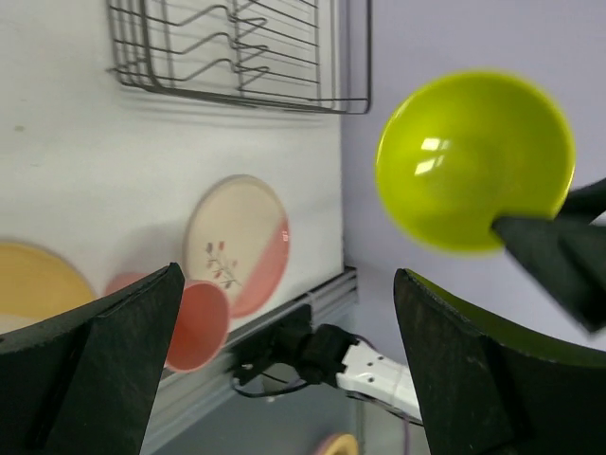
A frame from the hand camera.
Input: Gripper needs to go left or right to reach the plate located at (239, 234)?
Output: left
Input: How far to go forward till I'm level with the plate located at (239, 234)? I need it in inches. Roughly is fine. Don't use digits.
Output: ten inches
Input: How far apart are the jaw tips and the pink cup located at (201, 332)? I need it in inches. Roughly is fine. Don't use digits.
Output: eleven inches
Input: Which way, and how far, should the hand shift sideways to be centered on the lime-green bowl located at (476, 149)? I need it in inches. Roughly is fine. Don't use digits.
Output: five inches right
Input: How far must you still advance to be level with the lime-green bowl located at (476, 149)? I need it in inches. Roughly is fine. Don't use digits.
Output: five inches
